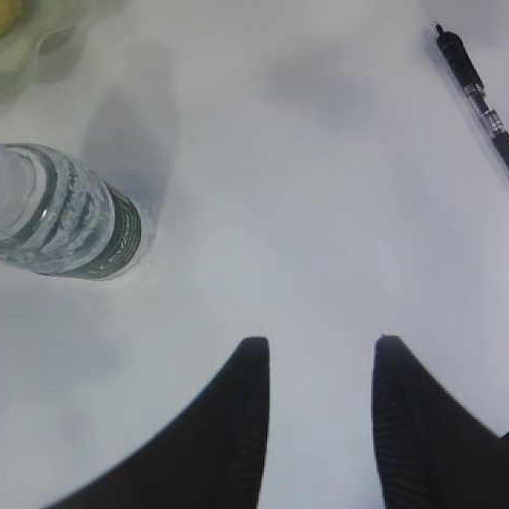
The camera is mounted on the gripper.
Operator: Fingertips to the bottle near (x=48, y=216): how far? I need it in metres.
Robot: 0.170 metres
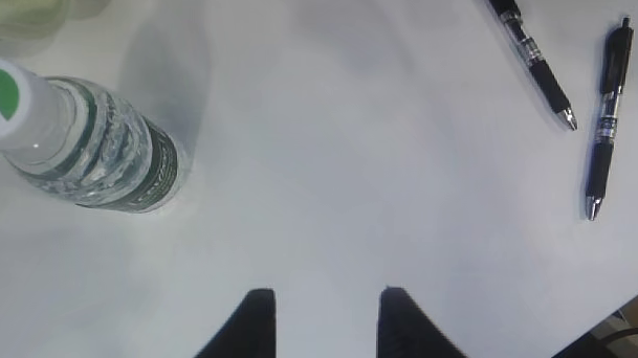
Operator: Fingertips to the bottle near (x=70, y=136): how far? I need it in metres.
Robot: 0.160 metres
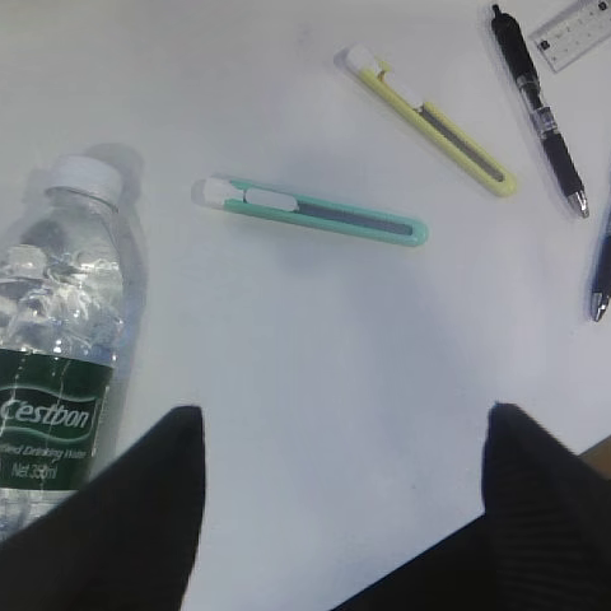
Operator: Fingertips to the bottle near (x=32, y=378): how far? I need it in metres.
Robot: 0.187 metres
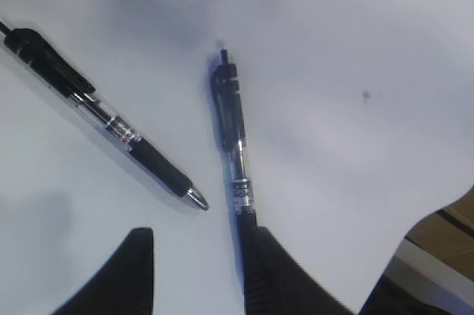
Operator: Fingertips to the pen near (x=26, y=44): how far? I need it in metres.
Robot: 0.158 metres
